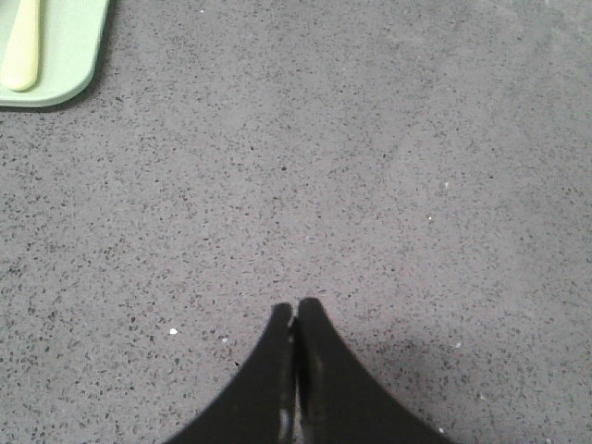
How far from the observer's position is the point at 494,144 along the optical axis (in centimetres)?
34.0

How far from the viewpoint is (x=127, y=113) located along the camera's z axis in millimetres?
314

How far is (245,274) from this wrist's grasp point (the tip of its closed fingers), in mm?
153

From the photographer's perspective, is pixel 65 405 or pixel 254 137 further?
pixel 254 137

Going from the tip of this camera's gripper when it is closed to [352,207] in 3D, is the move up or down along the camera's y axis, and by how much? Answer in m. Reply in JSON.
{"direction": "up", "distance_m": 0.034}

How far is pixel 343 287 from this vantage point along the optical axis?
269 mm

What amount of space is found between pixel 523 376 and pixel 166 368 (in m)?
0.194

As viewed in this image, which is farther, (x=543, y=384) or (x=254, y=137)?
(x=254, y=137)

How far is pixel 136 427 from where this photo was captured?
0.220 meters

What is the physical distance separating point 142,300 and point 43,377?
0.191ft

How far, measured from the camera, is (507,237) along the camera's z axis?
300 millimetres

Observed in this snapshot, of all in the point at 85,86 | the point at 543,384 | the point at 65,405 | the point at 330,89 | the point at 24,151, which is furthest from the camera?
the point at 330,89

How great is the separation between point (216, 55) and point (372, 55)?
0.412 ft

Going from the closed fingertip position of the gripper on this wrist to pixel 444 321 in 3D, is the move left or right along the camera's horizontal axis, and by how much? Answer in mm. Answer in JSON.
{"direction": "right", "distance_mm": 85}

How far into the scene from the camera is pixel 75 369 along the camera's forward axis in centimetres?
23.0

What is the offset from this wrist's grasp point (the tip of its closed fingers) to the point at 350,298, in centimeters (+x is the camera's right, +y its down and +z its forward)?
(3.0, 1.9, 14.9)

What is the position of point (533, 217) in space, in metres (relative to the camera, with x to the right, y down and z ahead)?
(0.162, 0.004, 0.310)

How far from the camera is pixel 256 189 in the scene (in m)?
0.296

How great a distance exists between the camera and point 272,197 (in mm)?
294

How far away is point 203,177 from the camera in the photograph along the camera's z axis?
29.6cm

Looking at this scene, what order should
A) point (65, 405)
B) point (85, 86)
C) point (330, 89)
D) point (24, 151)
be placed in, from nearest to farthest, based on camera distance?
point (65, 405), point (24, 151), point (85, 86), point (330, 89)

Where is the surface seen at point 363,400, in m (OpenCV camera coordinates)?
(0.011, 0.029, 0.071)

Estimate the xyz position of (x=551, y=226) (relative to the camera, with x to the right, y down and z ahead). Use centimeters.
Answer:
(17.4, 1.0, 30.9)

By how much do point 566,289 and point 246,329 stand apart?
0.200m

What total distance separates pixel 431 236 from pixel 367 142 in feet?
0.266

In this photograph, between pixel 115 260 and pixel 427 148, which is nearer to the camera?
pixel 115 260

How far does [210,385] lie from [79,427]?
0.063 meters
